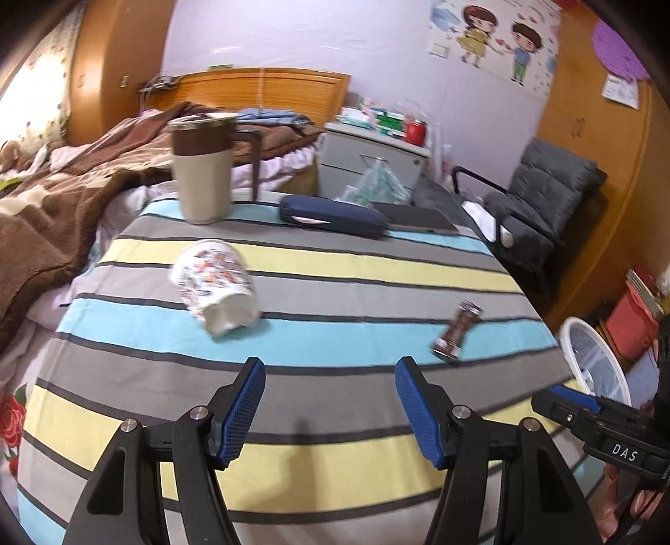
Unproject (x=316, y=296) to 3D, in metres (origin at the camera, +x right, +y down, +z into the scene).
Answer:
(-0.015, 0.002, 0.234)

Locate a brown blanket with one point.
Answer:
(63, 197)

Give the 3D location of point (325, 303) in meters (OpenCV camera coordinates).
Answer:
(-0.007, 0.008, 0.230)

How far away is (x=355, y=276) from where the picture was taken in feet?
0.880

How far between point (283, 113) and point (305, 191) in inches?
13.83

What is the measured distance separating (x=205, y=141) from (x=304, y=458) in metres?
0.305

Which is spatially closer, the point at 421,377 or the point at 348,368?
the point at 421,377

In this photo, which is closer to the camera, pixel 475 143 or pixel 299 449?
pixel 299 449

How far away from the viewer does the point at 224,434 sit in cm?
6.6

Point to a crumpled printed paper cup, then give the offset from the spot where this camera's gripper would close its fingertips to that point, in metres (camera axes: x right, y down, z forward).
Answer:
(216, 285), offset (-0.083, -0.041, 0.040)

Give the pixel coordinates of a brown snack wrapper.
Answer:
[457, 331]

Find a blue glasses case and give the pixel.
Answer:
(333,216)

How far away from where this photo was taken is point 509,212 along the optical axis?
1.658ft

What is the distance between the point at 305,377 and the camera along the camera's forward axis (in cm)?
17.3

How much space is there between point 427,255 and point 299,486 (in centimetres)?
31.1

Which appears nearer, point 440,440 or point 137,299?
point 440,440

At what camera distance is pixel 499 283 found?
1.071ft

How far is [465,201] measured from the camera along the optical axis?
0.746 metres

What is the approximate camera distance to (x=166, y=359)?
0.154m

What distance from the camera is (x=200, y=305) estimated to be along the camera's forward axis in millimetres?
164

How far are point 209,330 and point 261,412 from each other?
70mm

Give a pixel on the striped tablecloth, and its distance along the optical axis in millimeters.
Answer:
(335, 268), 271 millimeters
